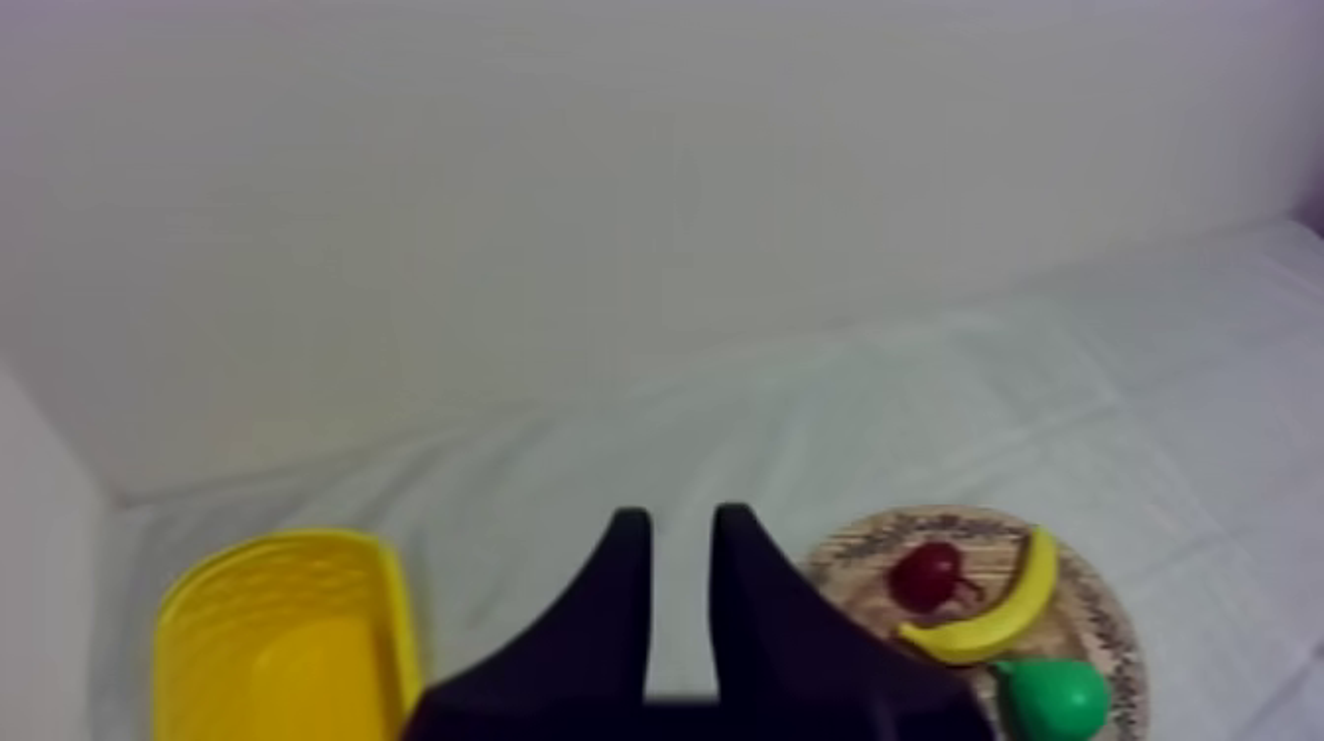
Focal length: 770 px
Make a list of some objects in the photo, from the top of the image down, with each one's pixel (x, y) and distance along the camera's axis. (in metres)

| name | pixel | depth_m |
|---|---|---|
| dark red toy fruit | [930, 574] | 0.545 |
| round patterned plate | [1084, 621] | 0.534 |
| yellow plastic basket | [290, 635] | 0.542 |
| yellow banana | [982, 637] | 0.511 |
| green toy fruit | [1045, 700] | 0.454 |

